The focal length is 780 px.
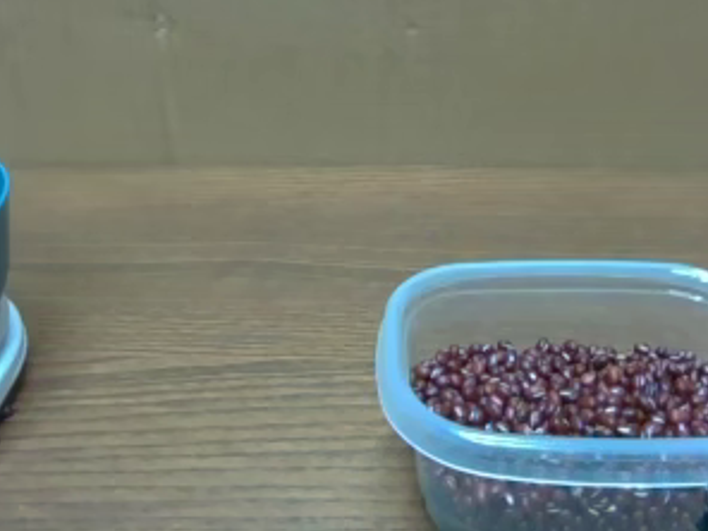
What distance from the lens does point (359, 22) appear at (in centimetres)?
56.8

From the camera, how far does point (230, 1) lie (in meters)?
0.56

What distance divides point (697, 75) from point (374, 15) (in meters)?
0.25

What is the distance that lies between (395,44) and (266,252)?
0.633ft

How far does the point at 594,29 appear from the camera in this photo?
563mm

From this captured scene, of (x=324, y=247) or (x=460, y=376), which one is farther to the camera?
(x=324, y=247)

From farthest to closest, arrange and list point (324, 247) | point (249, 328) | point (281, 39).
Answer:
1. point (281, 39)
2. point (324, 247)
3. point (249, 328)

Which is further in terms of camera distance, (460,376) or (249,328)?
(249,328)

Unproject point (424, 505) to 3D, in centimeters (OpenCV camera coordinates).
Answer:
(2.9, 9.8, 33.0)

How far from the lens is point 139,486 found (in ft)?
1.12

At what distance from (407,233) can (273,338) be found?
0.14 m

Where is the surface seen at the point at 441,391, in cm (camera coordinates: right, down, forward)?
(3.6, 5.1, 32.8)

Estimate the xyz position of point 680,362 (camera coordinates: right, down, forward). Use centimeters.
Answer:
(14.0, 4.1, 33.9)

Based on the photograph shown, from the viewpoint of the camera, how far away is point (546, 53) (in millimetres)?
574

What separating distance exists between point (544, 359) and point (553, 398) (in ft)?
0.09

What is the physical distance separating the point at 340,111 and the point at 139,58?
16.2 cm

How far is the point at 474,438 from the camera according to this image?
258mm

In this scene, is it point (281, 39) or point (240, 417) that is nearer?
point (240, 417)

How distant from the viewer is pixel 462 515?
290mm

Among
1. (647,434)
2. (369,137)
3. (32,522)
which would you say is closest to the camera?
(647,434)

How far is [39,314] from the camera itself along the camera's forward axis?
453mm

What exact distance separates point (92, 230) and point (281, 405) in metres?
0.24

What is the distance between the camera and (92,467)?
0.35 metres
